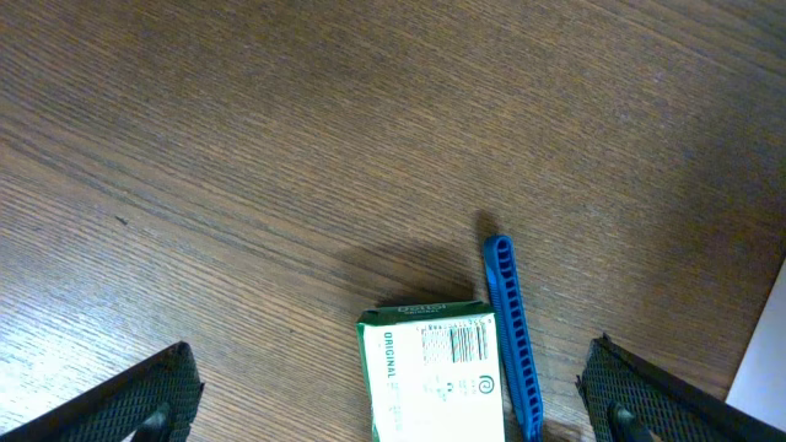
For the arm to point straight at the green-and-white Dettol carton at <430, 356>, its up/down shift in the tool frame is 4.3 cm down.
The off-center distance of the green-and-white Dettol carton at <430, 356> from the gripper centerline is 1.5 cm to the right.
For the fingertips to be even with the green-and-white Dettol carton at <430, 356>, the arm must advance 4.5 cm.
